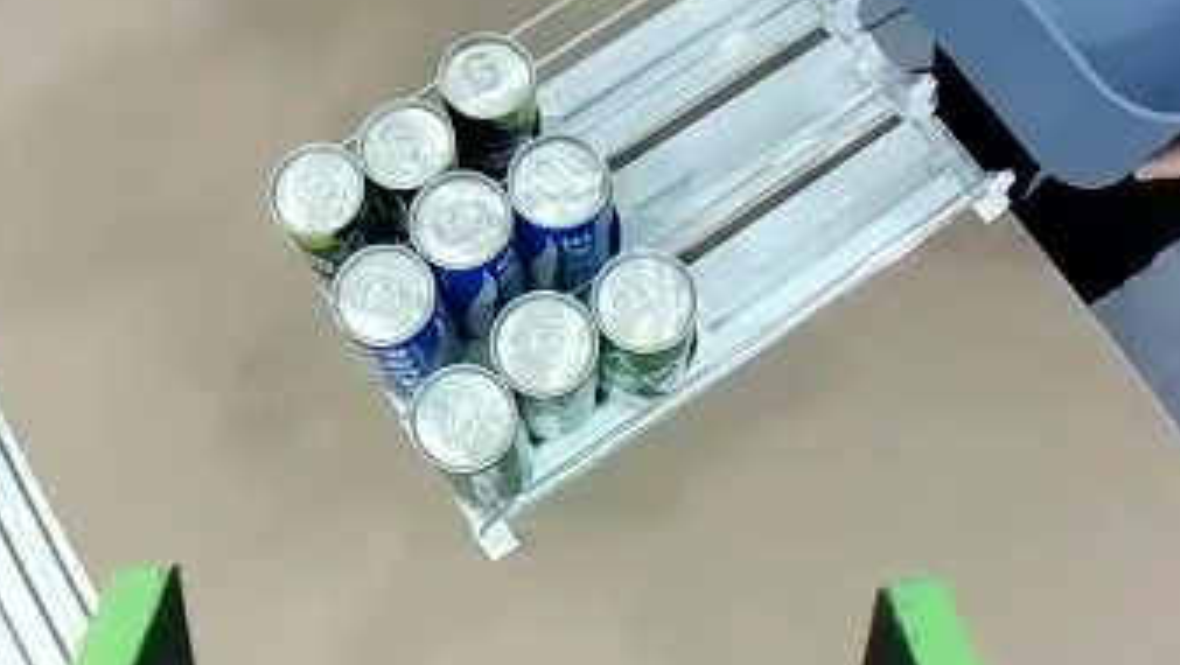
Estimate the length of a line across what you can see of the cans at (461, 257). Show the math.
True size: about 4.3 cm
Edge pixels: (434, 271), (513, 233)
Apparent size = sqrt((513 - 434)^2 + (271 - 233)^2) = 88 px
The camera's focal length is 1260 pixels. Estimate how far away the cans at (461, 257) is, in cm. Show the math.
Depth = focal length * true size / apparent size = 1260 * 4.3 / 88 = 61.6 cm
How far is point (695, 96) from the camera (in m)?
0.781
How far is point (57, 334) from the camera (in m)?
0.775
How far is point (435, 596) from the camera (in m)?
0.702
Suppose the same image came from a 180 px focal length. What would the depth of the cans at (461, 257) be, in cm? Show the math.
Depth = focal length * true size / apparent size = 180 * 4.3 / 88 = 8.8 cm
